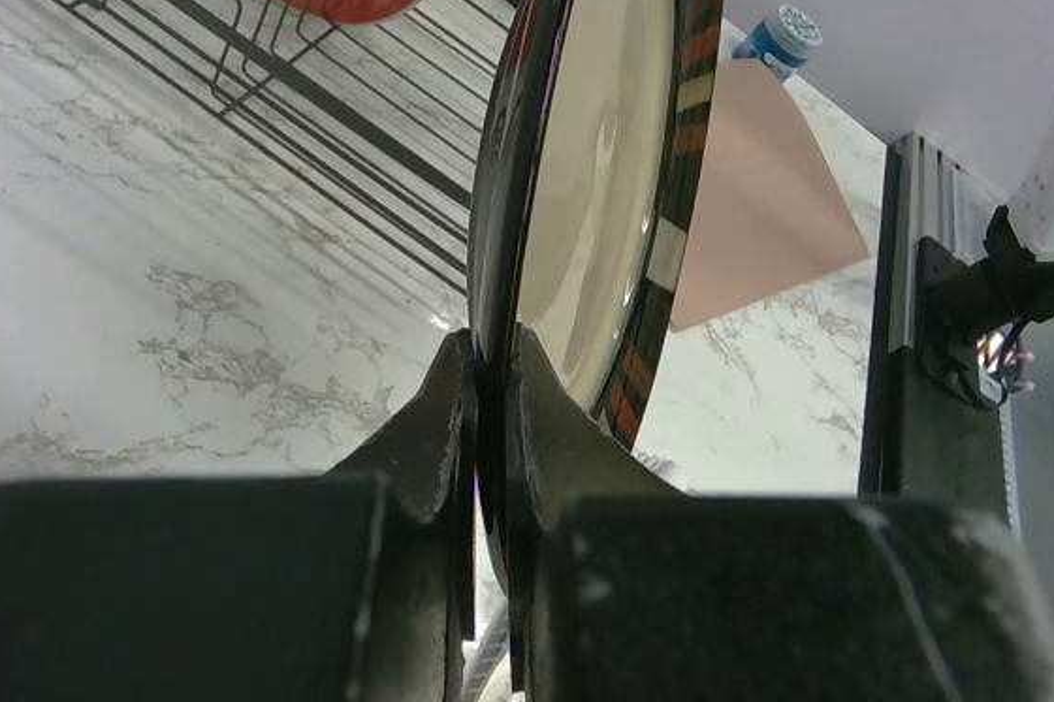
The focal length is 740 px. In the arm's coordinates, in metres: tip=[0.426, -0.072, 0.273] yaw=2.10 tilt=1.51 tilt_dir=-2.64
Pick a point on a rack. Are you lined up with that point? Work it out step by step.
Rack: pixel (409, 98)
Going straight down, the gripper lands at: (282, 592)
Error right in the picture ~ 0.036 m
Error up in the picture ~ 0.346 m
Picture right, in the arm's axes = (cos(yaw), sin(yaw)) = (cos(2.10), sin(2.10)) = (-0.505, 0.863)
Picture up, in the arm's axes = (-sin(yaw), cos(yaw)) = (-0.863, -0.505)
Move = error right * picture right + error up * picture up = 0.036 * (-0.505, 0.863) + 0.346 * (-0.863, -0.505) = (-0.317, -0.144) m
Goal = tip + move = (0.426, -0.072) + (-0.317, -0.144) = (0.109, -0.216) m
Length of the move = sqrt((-0.317)**2 + (-0.144)**2) = 0.348 m
Lined up (within 0.02 m)? 0.348 >= 0.02, so no
